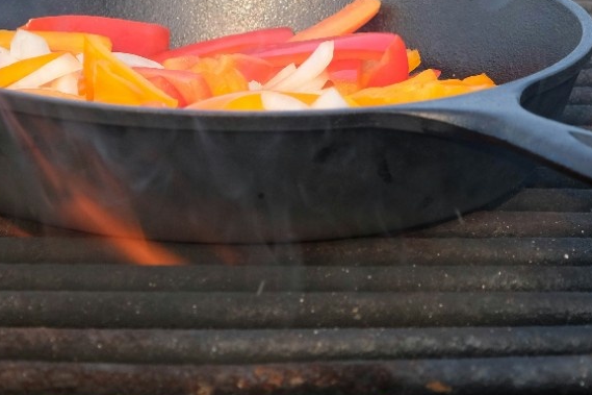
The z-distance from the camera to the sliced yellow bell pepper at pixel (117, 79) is 75 centimetres.
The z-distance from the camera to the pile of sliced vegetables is 80 centimetres.
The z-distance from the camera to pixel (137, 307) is 70 centimetres.
